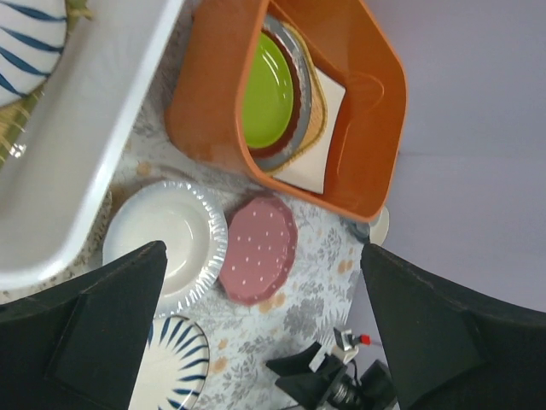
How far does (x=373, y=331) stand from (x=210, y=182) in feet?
2.199

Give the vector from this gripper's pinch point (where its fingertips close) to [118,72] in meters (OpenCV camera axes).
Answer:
(-0.111, -0.121, 0.101)

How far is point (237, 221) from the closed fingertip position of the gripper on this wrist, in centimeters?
40.1

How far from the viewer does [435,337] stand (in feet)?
0.278

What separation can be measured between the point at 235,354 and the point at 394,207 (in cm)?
63.2

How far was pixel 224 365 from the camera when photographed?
23.32 inches

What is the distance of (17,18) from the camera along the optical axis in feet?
0.922

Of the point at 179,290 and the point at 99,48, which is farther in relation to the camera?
the point at 179,290

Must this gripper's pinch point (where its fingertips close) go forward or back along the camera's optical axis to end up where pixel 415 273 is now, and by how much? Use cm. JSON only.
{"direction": "back", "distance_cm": 4.6}

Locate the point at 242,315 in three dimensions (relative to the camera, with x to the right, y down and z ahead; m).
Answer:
(-0.043, 0.195, 0.608)

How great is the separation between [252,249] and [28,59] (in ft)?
1.325

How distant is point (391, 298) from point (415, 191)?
0.930 m

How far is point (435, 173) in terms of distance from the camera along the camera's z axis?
93.8 centimetres

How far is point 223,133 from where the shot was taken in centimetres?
33.6

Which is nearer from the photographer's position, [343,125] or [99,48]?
[99,48]

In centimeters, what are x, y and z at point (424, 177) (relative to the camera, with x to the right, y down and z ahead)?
(45.3, -8.9, 95.4)

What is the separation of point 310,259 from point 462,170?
507 millimetres

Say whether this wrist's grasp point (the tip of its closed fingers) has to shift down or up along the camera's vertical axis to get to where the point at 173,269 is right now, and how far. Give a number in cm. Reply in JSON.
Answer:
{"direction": "down", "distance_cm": 6.8}

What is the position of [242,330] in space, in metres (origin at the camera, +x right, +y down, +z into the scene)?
(-0.043, 0.225, 0.614)

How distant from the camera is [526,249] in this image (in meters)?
0.762

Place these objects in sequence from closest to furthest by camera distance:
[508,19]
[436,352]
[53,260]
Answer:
[436,352] → [53,260] → [508,19]

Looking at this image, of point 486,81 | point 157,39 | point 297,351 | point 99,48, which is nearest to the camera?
point 157,39

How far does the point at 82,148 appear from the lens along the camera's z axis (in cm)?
24.4

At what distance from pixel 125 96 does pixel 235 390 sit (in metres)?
0.575

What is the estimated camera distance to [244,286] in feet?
1.924

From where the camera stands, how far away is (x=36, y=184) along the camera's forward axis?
0.870ft

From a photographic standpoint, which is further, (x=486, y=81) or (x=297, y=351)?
(x=297, y=351)
